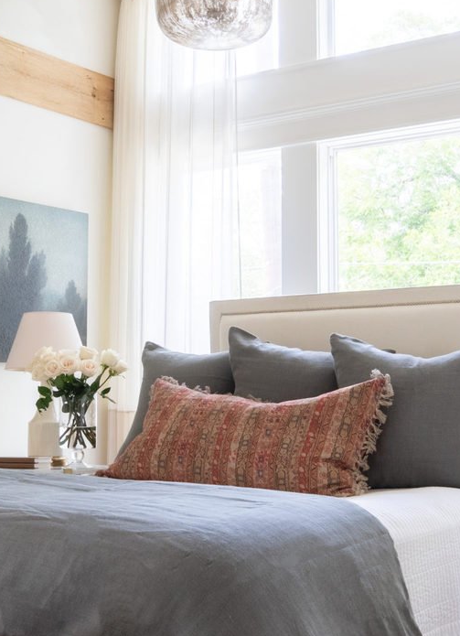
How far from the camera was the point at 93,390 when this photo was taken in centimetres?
373

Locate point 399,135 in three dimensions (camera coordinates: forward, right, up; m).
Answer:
(4.91, 0.75, 0.81)

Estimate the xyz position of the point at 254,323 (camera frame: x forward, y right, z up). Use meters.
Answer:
(4.04, 0.09, -0.02)

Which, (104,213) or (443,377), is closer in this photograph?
(443,377)

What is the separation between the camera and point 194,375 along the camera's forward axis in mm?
3537

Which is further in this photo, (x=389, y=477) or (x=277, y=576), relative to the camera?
(x=389, y=477)

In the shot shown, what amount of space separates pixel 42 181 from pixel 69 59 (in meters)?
0.67

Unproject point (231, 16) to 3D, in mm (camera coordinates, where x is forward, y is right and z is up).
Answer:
(2959, 2, 821)

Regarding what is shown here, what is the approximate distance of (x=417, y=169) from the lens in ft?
16.0

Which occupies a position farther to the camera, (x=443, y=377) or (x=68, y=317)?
(x=68, y=317)

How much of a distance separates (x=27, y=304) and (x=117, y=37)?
1.63 metres

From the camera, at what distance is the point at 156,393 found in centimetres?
322

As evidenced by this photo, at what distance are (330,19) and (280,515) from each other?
11.7 ft

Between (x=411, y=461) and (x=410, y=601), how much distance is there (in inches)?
28.1

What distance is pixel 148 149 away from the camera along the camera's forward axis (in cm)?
543

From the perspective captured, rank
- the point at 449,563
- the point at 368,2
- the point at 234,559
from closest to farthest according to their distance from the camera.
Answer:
the point at 234,559
the point at 449,563
the point at 368,2

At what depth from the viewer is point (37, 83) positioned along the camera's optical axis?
5.11 metres

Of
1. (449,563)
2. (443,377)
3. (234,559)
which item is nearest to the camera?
(234,559)

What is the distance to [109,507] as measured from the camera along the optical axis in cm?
214

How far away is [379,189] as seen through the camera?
16.4 ft

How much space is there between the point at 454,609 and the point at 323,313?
1498mm

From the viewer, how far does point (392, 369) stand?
3.15m

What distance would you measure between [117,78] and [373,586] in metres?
4.01
